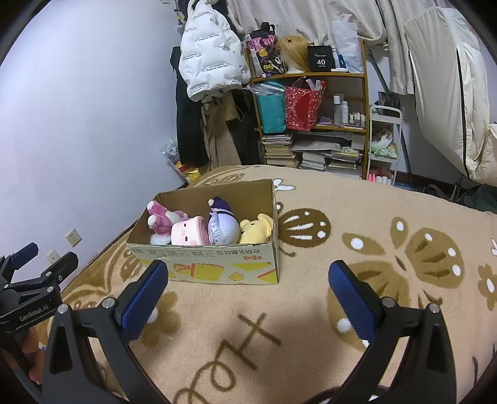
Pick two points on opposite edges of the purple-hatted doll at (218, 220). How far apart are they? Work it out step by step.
True span ~ 4.5 cm
Endpoints: (208, 220), (237, 220)
Span in the image = 237 - 208 = 29 px
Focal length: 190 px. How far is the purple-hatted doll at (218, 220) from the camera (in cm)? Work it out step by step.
Depth = focal length * true span / span in the image = 190 * 4.5 / 29 = 29.5 cm
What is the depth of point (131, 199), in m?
1.126
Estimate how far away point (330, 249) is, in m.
0.323
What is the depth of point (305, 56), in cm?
81.5
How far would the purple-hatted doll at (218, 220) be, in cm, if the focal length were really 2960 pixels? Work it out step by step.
Depth = focal length * true span / span in the image = 2960 * 4.5 / 29 = 459.3 cm
